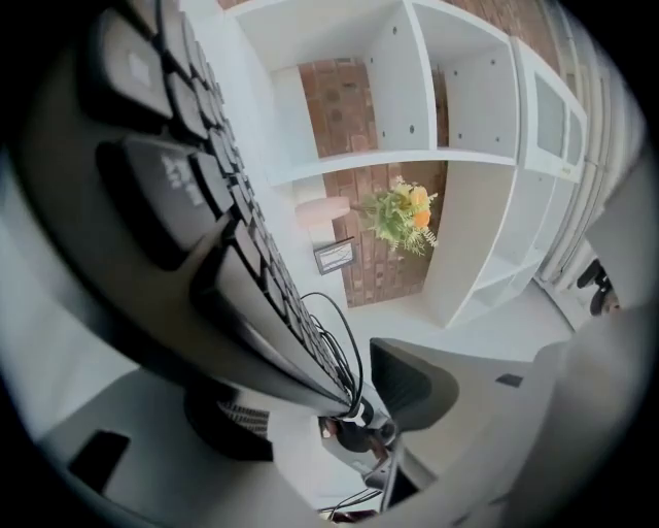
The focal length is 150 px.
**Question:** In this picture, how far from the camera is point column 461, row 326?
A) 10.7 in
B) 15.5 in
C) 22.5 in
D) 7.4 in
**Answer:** C) 22.5 in

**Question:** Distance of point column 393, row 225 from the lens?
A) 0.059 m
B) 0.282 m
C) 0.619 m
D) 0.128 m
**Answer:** B) 0.282 m

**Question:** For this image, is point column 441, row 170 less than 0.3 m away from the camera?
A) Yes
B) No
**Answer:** B) No

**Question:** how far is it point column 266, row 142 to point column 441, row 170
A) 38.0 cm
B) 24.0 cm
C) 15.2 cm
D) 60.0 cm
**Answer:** D) 60.0 cm

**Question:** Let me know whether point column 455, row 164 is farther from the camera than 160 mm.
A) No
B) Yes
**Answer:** B) Yes

